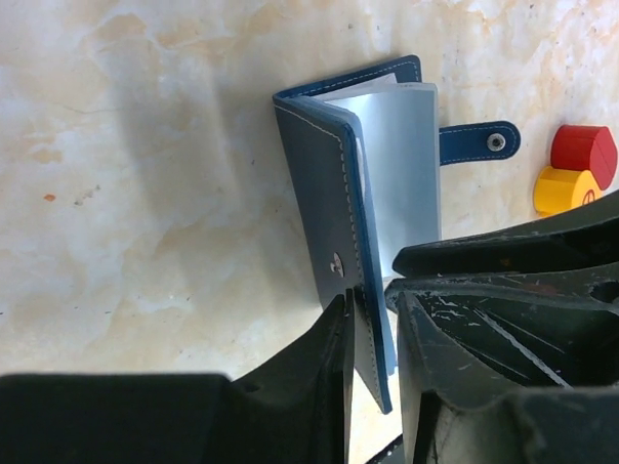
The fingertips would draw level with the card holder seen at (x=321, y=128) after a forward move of 29 mm.
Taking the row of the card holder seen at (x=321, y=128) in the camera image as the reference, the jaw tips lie below it.
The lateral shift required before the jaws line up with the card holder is 16 mm to the left.
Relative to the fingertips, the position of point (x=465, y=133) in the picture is higher.
